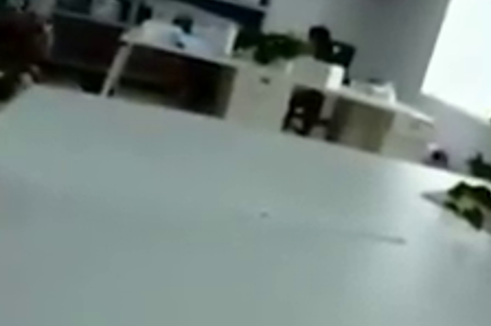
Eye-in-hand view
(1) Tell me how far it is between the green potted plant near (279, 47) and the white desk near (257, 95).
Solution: Around 24.7 inches
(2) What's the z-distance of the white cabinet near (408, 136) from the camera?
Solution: Around 140.9 inches
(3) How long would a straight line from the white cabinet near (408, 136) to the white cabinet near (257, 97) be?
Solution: Around 51.2 inches
